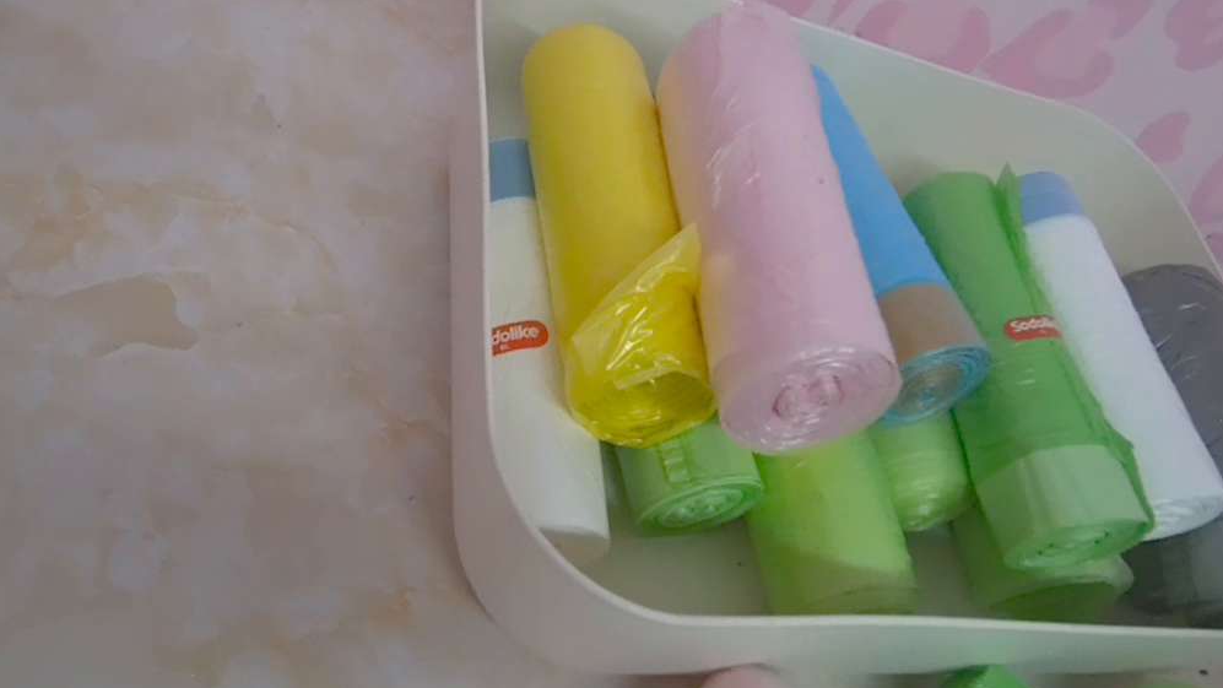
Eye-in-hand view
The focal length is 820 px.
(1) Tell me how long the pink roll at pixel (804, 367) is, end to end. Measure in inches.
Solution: Around 5.1 in long.
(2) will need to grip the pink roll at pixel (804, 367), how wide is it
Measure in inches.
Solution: 1.6 in
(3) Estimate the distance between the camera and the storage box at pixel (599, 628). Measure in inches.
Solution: Roughly 8.5 in from the viewpoint.
